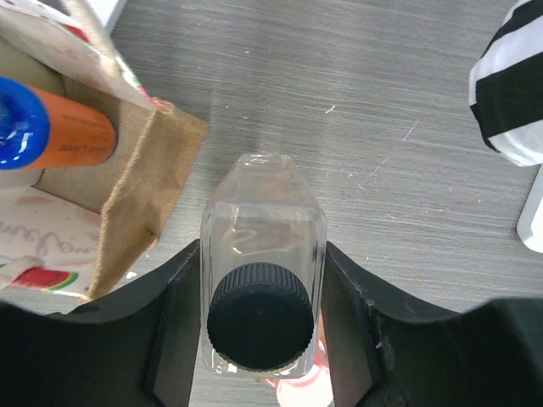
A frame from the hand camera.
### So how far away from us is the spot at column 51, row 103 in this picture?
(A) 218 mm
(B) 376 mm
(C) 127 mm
A

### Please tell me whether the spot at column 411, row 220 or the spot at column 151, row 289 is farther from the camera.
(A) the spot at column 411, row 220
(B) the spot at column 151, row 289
A

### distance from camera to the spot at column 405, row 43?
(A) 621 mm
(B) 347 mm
B

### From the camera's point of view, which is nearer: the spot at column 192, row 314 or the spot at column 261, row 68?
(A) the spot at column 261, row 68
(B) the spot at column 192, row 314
B

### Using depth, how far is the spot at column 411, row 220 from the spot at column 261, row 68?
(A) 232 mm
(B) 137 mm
A

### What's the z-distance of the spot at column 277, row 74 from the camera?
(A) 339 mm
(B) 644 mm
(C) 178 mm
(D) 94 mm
A

